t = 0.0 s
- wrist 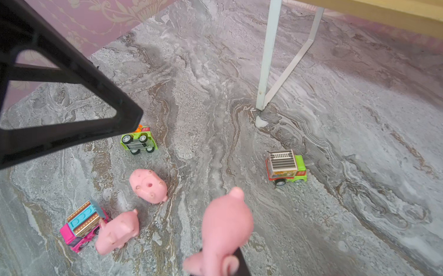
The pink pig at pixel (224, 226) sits 0.085 meters from the camera.
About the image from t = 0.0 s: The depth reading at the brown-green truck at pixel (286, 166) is 0.230 meters.
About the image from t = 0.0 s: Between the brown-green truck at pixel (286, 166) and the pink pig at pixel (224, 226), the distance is 0.163 meters.
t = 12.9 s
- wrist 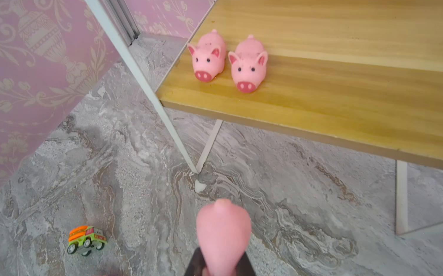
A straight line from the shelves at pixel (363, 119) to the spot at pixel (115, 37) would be 0.194 meters long.
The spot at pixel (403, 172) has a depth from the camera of 0.282 meters.
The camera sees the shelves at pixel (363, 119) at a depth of 0.153 meters.
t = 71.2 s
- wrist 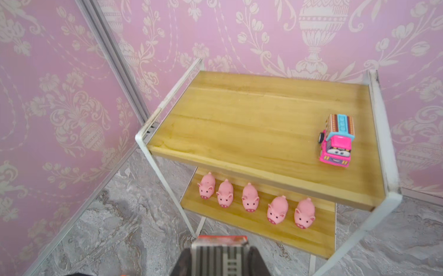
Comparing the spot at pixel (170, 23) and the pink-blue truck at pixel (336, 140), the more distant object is the spot at pixel (170, 23).
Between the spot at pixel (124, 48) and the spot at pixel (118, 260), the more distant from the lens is the spot at pixel (124, 48).
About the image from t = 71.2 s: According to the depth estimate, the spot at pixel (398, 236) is 0.472 meters from the camera.
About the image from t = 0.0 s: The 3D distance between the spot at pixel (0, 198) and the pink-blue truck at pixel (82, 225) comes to 0.162 meters.
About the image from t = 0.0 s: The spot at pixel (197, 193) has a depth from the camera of 0.255 meters.
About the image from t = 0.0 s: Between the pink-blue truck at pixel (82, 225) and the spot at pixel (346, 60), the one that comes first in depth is the pink-blue truck at pixel (82, 225).
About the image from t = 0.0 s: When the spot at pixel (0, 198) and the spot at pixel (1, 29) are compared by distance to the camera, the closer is the spot at pixel (1, 29).
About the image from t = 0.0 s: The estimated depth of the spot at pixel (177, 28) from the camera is 0.462 meters.
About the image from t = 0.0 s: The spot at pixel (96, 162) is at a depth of 0.286 meters.
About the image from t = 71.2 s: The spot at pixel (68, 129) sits 0.589 meters from the camera.
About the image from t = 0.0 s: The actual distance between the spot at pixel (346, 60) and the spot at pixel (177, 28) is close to 0.357 meters.
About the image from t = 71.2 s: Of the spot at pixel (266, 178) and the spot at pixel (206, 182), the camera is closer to the spot at pixel (266, 178).
